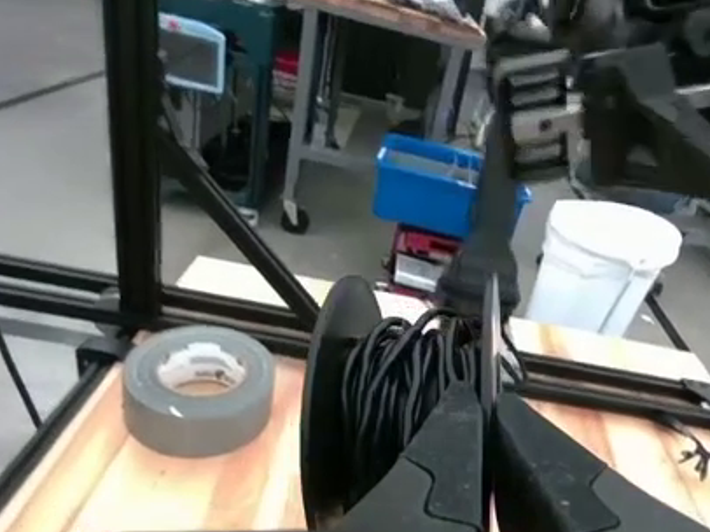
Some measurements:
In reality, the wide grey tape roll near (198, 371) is 12.2 centimeters wide.
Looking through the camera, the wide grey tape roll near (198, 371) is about 56.3 centimeters away.
